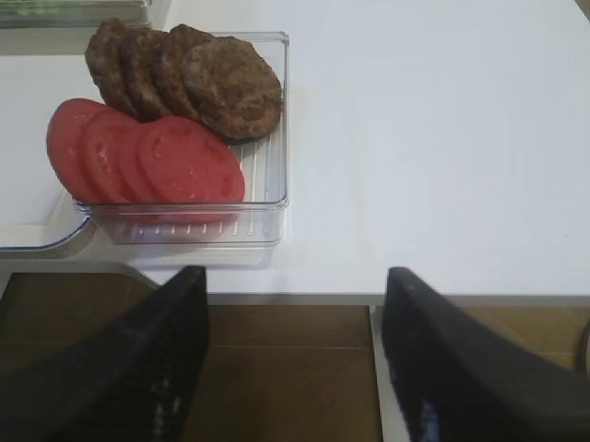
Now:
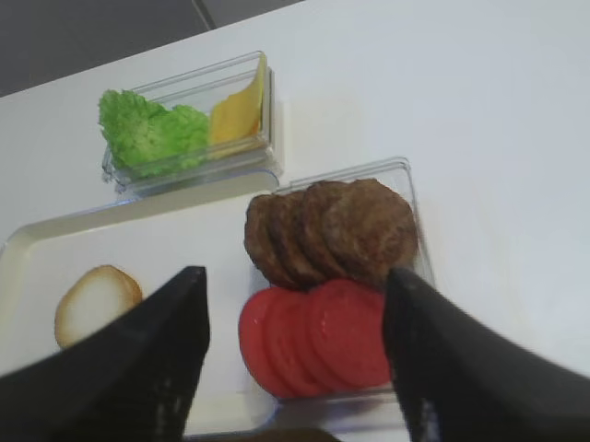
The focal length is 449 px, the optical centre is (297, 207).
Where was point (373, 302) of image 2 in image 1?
[220, 154]
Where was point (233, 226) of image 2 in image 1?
[84, 80]
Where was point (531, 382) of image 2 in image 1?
on the gripper
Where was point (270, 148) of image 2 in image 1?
[146, 4]
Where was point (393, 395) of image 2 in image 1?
[218, 242]
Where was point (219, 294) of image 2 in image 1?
[45, 136]
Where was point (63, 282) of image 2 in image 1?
out of view
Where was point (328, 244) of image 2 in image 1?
[184, 78]
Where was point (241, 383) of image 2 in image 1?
[44, 219]
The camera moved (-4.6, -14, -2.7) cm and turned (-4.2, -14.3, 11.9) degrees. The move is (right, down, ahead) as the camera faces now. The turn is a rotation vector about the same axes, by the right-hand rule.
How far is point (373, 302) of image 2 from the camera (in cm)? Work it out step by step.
Same point in image 1: (220, 154)
Lens distortion: small
With the camera's turn undone = (220, 154) rotated by (4.2, 14.3, -11.9) degrees = (319, 127)
Shift in y = 127 - 302 = -175 px
Pixels from centre = 127 - 207 = -80 px
Depth = (focal length * move down - pixels from centre * move ahead) / shift = (449 * (-14) - (-80) * (-2.7)) / (-175) = (-6286 - 216) / (-175) = -6502 / (-175) = 37.2 cm
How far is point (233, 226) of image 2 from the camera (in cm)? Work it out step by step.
Same point in image 1: (84, 80)
Lens distortion: small
With the camera's turn undone = (84, 80) rotated by (4.2, 14.3, -11.9) degrees = (183, 89)
Shift in y = 89 - 226 = -137 px
Pixels from centre = 89 - 207 = -118 px
Depth = (focal length * move down - pixels from centre * move ahead) / shift = (449 * (-14) - (-118) * (-2.7)) / (-137) = (-6286 - 318.6) / (-137) = -6604.6 / (-137) = 48.2 cm
